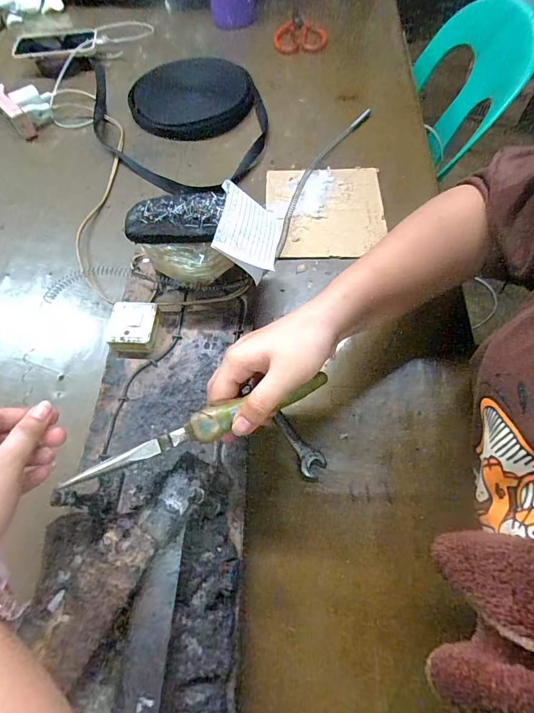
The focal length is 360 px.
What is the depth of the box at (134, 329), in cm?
37.3
